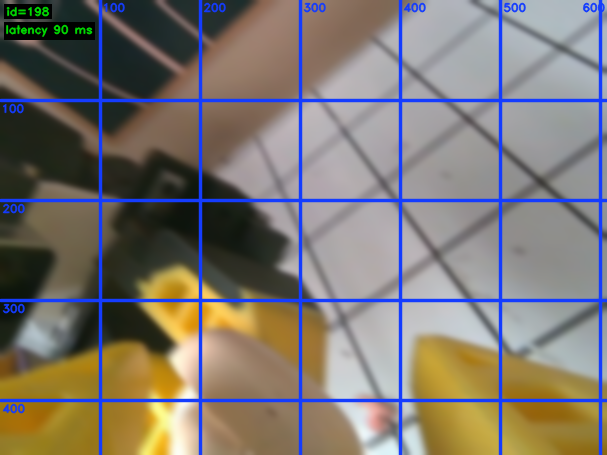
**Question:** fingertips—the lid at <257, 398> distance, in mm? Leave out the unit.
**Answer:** 8

